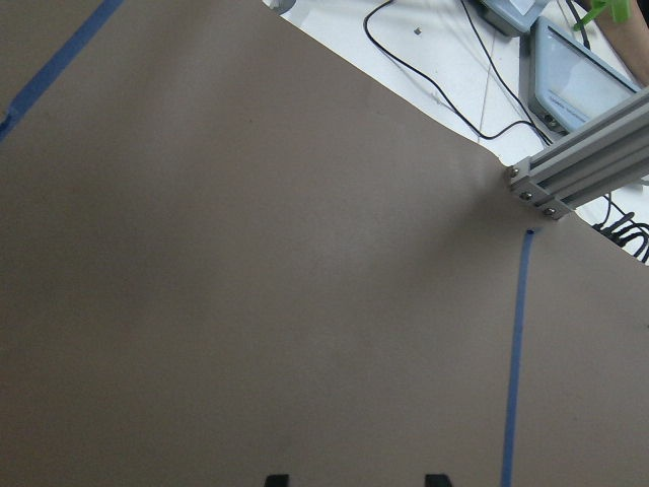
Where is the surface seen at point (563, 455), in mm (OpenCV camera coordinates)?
(211, 185, 417)

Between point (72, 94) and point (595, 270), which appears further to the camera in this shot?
point (595, 270)

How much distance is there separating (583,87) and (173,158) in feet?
2.699

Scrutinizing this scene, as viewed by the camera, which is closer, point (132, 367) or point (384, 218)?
point (132, 367)

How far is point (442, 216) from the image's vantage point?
439mm

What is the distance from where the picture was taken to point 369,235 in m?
0.386

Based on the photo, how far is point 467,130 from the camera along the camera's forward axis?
2.251ft

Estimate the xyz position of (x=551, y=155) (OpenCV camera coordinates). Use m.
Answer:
(0.216, -0.087, 0.450)

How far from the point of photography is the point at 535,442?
404 millimetres

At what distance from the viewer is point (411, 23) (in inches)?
27.91

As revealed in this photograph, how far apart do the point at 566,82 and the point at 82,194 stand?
0.837 metres

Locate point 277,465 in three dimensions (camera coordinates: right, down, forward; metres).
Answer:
(-0.029, 0.133, 0.286)

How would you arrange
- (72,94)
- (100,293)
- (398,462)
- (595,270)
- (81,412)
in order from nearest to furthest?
1. (81,412)
2. (100,293)
3. (72,94)
4. (398,462)
5. (595,270)

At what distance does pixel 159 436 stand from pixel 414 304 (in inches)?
8.45

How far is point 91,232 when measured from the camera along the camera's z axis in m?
0.277

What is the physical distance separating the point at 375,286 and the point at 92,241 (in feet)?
0.666

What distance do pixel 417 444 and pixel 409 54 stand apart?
0.542 meters

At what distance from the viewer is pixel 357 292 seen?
0.360 m

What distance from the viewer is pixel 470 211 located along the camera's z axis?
461 millimetres

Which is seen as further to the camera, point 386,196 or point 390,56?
point 390,56

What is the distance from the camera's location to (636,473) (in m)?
0.461

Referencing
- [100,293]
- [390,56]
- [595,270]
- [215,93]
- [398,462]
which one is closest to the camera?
[100,293]

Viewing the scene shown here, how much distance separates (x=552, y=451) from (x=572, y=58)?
0.765 m
